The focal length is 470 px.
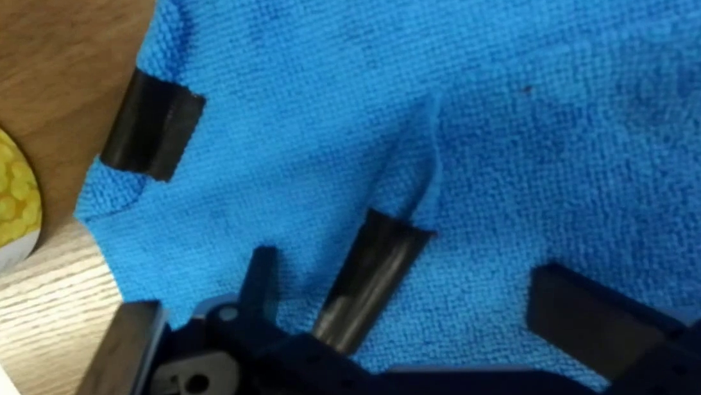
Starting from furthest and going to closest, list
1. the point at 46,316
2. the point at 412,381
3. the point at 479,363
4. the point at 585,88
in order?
the point at 46,316
the point at 479,363
the point at 585,88
the point at 412,381

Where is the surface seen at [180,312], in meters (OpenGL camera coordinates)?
(-0.060, -0.041, -0.162)

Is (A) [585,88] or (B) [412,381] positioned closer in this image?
(B) [412,381]

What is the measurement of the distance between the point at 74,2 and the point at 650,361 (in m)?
0.173

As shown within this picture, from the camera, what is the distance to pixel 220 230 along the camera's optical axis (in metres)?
0.153

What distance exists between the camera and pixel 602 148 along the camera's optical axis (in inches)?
5.21

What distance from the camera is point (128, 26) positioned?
0.141m

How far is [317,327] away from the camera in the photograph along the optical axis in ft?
0.477

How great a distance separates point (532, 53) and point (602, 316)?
0.072 metres

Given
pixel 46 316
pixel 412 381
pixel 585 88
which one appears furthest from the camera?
pixel 46 316

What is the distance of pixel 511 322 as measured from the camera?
0.146 m

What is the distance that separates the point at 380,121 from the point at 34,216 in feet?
0.405

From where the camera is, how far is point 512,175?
0.449 feet

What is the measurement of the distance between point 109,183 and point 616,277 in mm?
158

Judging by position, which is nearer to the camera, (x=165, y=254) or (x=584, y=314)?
(x=584, y=314)

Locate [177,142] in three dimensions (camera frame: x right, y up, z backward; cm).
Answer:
(-5.6, 1.7, -14.9)

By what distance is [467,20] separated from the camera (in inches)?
5.09

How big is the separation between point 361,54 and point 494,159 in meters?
0.048

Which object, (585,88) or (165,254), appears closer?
(585,88)

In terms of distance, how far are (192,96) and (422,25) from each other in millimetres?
71

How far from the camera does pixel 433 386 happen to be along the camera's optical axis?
9.1 cm

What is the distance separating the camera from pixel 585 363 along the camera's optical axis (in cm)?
13.4

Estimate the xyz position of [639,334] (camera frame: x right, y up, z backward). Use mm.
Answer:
(60, -29, -101)
